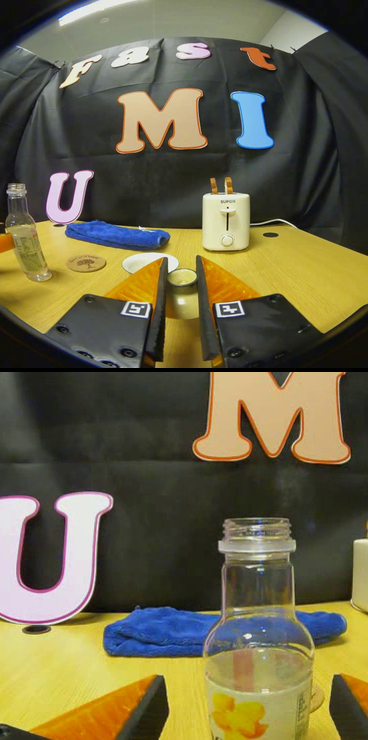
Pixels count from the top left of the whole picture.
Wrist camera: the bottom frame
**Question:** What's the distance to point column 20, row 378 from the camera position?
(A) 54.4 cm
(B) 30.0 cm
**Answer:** A

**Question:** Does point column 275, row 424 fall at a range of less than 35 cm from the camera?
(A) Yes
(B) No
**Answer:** B

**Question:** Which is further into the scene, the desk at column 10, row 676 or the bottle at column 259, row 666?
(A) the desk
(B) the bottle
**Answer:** A

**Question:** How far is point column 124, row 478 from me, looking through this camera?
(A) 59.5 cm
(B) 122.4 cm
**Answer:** A

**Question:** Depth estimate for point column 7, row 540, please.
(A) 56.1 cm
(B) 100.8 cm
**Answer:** A

